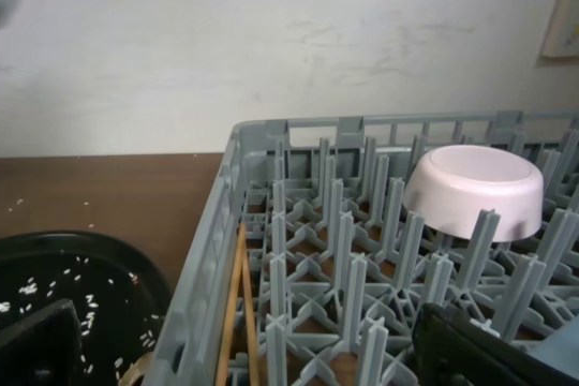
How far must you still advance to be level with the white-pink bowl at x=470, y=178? Approximately 20.7 cm.
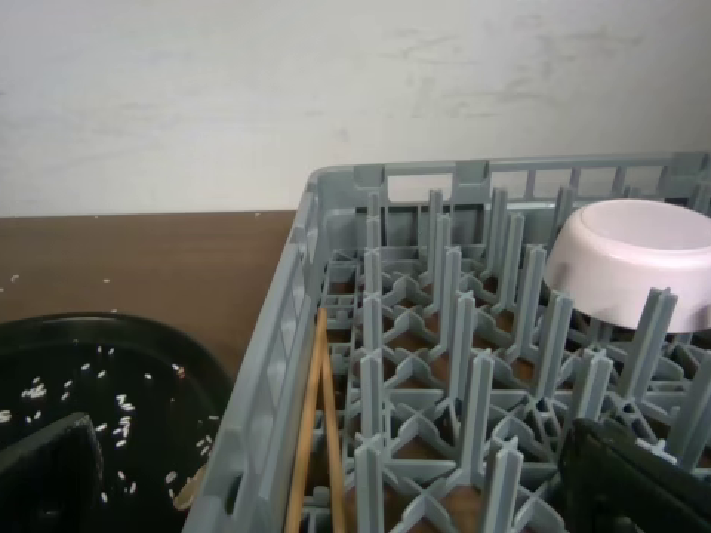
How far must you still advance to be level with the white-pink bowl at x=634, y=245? Approximately 20.9 cm.
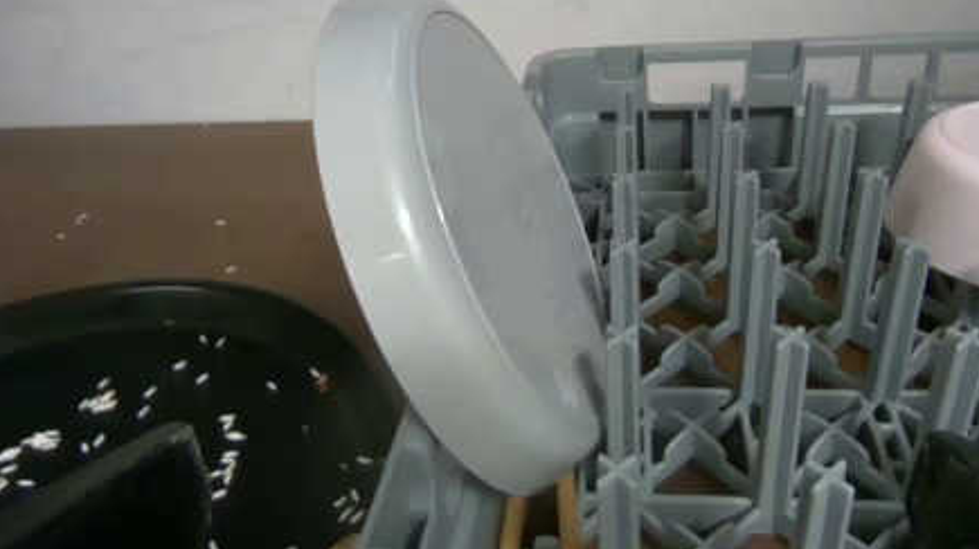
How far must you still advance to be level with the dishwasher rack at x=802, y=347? Approximately 11.6 cm.
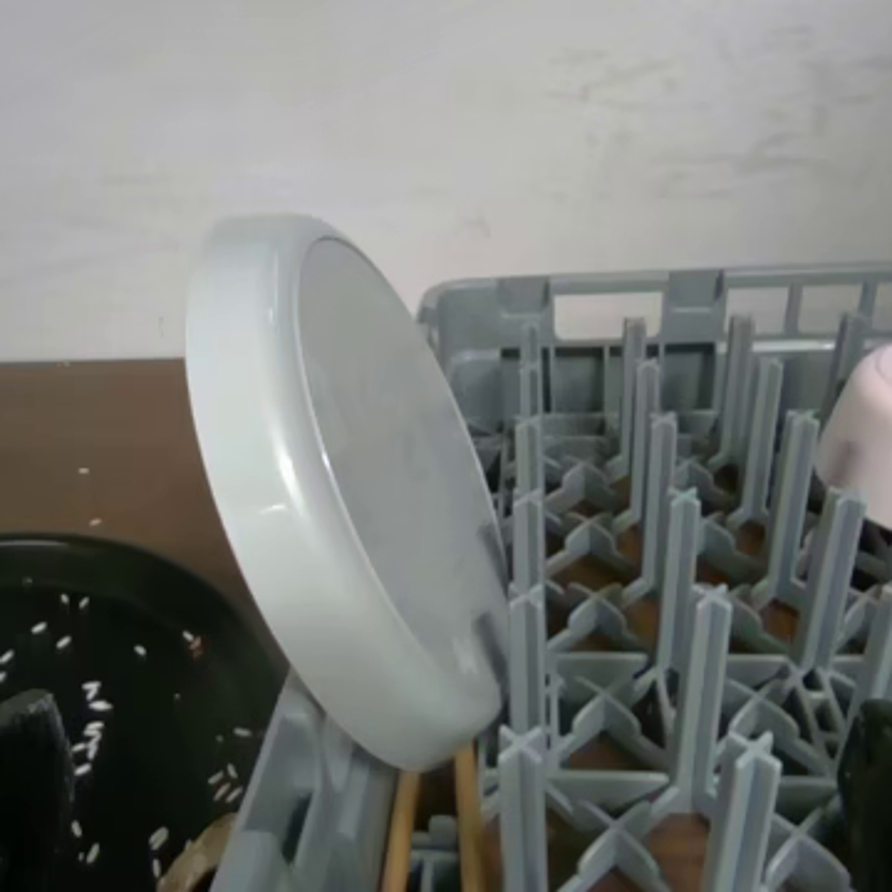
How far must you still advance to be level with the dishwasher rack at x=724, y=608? Approximately 11.6 cm.
